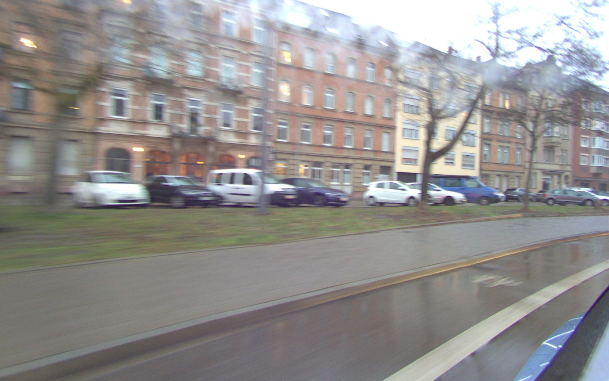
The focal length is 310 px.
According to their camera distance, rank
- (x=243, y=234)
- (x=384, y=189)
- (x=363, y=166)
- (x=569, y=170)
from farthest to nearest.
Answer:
1. (x=569, y=170)
2. (x=363, y=166)
3. (x=384, y=189)
4. (x=243, y=234)

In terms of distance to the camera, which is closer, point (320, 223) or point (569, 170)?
point (320, 223)

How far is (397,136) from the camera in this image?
33.4 m

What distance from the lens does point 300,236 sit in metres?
7.89

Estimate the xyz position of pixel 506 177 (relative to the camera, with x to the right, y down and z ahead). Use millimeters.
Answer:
(27096, -1225, 41471)

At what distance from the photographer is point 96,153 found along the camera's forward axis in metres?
22.0

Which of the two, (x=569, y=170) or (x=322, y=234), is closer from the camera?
(x=322, y=234)

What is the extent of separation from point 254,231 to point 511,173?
44.7m

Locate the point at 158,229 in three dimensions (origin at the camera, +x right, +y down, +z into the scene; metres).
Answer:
(-3.57, 1.02, 7.93)

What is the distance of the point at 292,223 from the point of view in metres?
9.63

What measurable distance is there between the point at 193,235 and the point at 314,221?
404 centimetres

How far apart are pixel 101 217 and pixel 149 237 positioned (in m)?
2.98

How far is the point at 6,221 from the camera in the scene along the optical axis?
25.4 feet

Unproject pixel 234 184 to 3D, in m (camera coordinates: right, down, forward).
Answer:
(-3.04, -0.09, 14.53)

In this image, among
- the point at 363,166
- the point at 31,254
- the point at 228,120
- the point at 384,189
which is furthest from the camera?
the point at 363,166

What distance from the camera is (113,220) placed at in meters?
8.56

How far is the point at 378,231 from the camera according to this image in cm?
930

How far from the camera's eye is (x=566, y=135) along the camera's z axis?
46.0 meters

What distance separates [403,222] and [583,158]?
175 ft

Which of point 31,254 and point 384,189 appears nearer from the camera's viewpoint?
point 31,254

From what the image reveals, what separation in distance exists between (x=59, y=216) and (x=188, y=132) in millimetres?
16719

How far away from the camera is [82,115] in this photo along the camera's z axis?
71.1 ft

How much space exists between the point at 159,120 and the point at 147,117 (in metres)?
0.80
